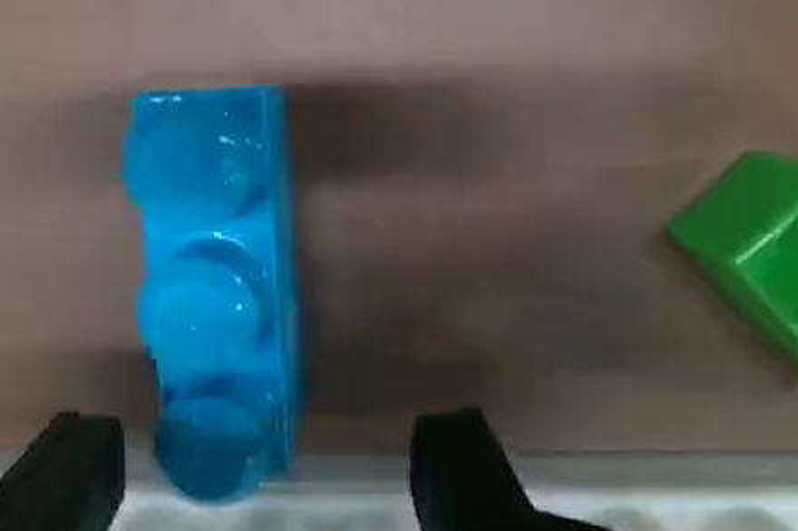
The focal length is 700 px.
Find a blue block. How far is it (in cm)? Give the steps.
Position in the image: (205, 167)
Edges: (199, 90), (234, 497)
Size in pixels = √((234 − 199)² + (497 − 90)²) = 409 px
Real size ≈ 8.8 cm
Distance from the camera = focal length × real size ÷ size in pixels = 700 × 8.8 ÷ 409 = 15.1 cm
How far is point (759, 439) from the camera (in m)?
0.201
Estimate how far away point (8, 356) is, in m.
0.211
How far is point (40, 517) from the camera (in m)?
0.103
